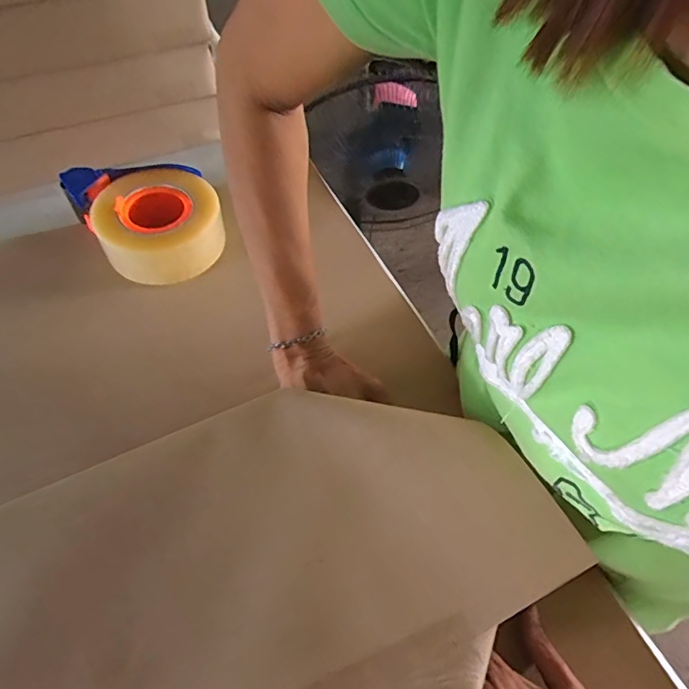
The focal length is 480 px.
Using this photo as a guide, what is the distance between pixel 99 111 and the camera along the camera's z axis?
58.5 centimetres

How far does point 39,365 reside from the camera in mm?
484

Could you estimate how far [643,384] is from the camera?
18.4 cm

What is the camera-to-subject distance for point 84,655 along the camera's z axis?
295 millimetres

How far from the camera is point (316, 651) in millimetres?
286

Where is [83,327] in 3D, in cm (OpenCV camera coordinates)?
(-26.9, -1.7, 49.8)

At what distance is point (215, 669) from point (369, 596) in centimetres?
9.9

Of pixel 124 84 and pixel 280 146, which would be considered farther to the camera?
pixel 124 84

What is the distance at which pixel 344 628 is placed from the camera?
0.964 feet

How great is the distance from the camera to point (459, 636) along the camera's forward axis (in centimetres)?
28.6

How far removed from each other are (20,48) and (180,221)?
0.784 ft

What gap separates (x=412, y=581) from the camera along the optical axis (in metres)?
0.306

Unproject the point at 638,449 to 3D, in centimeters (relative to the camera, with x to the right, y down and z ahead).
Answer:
(11.4, 4.0, 18.7)

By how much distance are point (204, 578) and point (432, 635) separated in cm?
14.8

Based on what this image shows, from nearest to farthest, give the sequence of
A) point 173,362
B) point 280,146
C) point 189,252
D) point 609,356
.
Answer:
point 609,356, point 280,146, point 189,252, point 173,362

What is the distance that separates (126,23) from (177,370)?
0.393 meters

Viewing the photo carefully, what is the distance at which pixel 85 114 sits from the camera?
22.75 inches

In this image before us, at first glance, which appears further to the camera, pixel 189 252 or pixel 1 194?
pixel 1 194

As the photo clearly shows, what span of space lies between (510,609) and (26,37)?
2.208 feet

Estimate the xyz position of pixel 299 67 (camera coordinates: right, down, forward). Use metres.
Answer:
(-0.026, -0.162, 0.283)

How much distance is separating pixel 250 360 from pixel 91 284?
19.3cm

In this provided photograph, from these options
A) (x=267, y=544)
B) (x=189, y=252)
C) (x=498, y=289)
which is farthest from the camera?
(x=189, y=252)

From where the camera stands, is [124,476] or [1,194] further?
[1,194]
